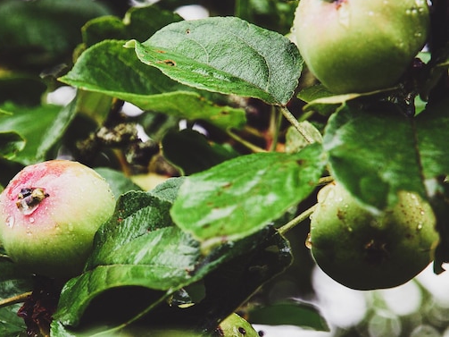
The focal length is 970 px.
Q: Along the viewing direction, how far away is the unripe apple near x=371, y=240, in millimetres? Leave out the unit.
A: 369
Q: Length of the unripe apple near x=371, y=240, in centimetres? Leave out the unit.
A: 4.8
